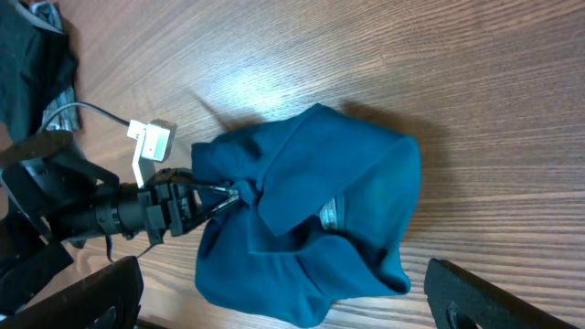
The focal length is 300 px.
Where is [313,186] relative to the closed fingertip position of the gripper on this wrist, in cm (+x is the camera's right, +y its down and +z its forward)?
(2.2, -1.4, 17.7)

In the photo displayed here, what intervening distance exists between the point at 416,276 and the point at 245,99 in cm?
26.5

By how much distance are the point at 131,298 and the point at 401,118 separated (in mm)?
241

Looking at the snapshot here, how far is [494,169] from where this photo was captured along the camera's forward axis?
0.23m

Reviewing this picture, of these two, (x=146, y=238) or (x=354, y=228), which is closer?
(x=354, y=228)

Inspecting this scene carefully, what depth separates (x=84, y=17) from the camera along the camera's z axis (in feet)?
1.73

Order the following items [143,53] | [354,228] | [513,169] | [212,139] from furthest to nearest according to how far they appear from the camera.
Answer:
[143,53], [212,139], [354,228], [513,169]

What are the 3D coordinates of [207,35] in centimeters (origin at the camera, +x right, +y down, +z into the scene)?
(-10.3, -16.2, 37.0)

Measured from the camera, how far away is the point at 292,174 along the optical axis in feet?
0.94

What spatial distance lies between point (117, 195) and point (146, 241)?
0.28 metres

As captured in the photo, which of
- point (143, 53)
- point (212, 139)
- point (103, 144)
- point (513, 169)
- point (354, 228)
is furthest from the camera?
point (103, 144)

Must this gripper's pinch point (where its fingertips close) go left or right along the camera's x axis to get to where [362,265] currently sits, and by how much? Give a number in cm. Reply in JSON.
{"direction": "right", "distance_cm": 6.2}

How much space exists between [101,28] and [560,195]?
25.41 inches

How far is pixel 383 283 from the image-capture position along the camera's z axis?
249 millimetres

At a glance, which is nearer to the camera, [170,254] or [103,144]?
[170,254]

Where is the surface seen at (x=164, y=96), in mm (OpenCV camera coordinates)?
(-188, -101, 442)

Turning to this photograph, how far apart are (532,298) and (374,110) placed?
19.8 cm

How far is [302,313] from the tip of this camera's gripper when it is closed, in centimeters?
26.4

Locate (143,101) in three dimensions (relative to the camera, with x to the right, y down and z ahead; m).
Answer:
(-0.236, -0.100, 0.475)

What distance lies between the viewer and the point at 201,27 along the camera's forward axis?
0.37 m

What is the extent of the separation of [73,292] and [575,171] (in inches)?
11.20

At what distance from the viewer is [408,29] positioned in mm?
245

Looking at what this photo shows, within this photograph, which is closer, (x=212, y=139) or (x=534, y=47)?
(x=534, y=47)

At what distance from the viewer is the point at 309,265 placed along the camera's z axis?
29.8cm

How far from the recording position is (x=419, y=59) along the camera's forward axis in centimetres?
24.5

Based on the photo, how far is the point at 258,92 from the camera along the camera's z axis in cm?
34.4

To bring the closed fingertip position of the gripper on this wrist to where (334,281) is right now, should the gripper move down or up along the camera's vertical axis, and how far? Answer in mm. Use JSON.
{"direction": "down", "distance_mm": 77}
